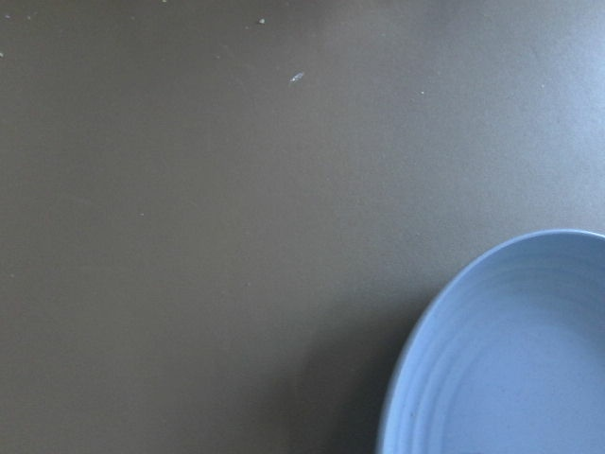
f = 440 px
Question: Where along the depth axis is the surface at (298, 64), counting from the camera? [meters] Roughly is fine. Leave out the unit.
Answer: 0.23

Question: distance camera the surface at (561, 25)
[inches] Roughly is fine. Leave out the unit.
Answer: 12

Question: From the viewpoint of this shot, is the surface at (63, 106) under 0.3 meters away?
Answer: Yes.

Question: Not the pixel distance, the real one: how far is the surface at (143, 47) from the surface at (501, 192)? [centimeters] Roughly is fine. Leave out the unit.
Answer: 20

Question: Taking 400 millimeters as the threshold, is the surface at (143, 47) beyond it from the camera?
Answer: No.

